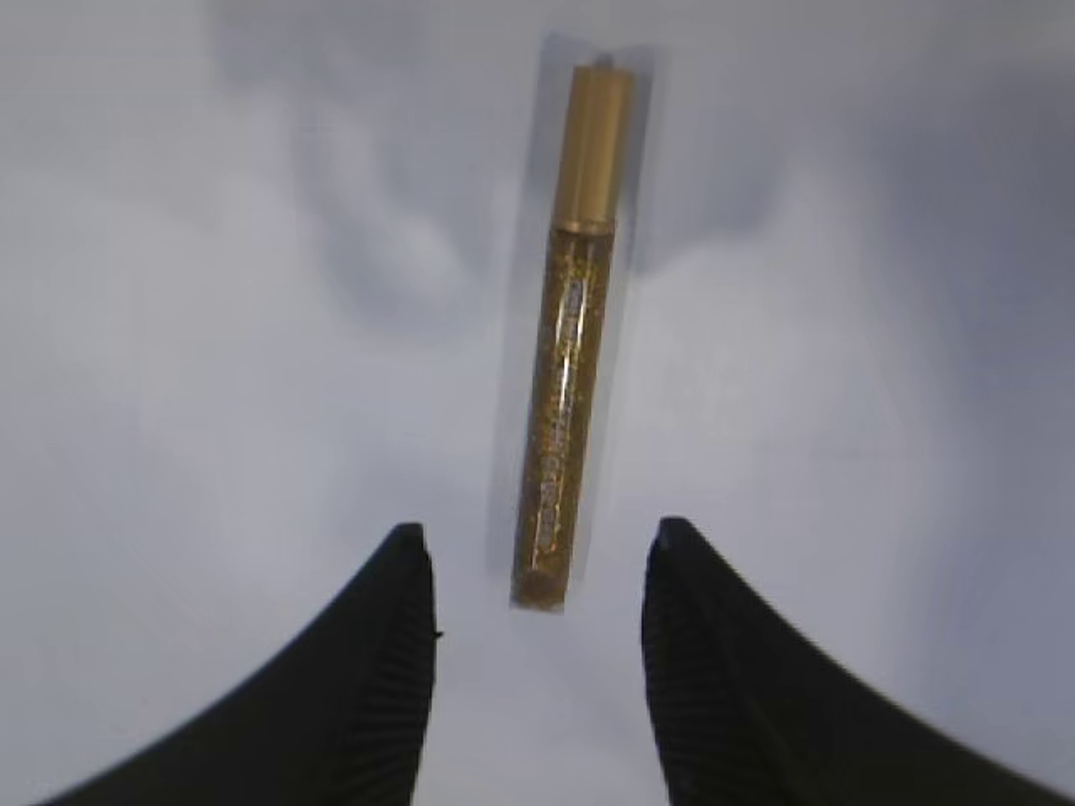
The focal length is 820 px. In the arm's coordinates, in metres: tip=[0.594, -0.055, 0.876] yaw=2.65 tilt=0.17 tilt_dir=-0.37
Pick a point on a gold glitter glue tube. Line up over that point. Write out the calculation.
Gold glitter glue tube: at (598, 108)
Going straight down, the gripper lands at: (577, 357)
Error right in the picture ≈ 0.002 m
Error up in the picture ≈ 0.051 m
Picture right, in the arm's axes = (cos(yaw), sin(yaw)) = (cos(2.65), sin(2.65)) = (-0.882, 0.472)
Picture up, in the arm's axes = (-sin(yaw), cos(yaw)) = (-0.472, -0.882)
Move = error right · picture right + error up · picture up = 0.002 · (-0.882, 0.472) + 0.051 · (-0.472, -0.882) = (-0.026, -0.044) m
Goal = tip + move = (0.594, -0.055) + (-0.026, -0.044) = (0.568, -0.099) m
Length of the move = √((-0.026)² + (-0.044)²) = 0.051 m
Lined up before the move (within 0.02 m)? 0.051 ≥ 0.02, so no
